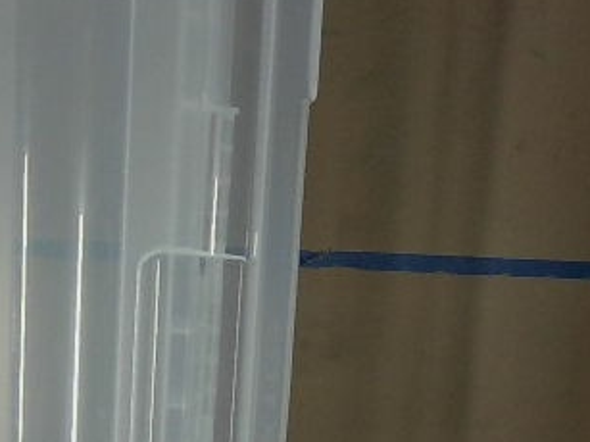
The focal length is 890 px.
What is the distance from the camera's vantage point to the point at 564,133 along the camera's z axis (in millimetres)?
483

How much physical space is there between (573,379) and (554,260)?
0.07 metres

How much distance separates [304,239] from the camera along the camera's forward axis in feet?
1.58

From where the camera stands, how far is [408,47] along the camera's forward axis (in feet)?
1.56

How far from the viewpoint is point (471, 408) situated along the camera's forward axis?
49.4 cm

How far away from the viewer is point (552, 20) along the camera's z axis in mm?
477

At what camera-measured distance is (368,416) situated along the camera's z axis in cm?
49.2

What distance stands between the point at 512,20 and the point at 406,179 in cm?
9.8

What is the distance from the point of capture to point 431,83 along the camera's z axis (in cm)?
47.7

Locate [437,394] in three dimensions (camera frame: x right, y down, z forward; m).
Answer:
(0.079, 0.097, 0.493)

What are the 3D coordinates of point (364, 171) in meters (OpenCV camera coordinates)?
(0.037, -0.026, 0.479)

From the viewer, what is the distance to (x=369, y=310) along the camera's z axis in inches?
19.15

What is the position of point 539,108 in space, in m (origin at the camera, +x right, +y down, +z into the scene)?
(0.129, -0.059, 0.481)

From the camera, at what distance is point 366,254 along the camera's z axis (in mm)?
484
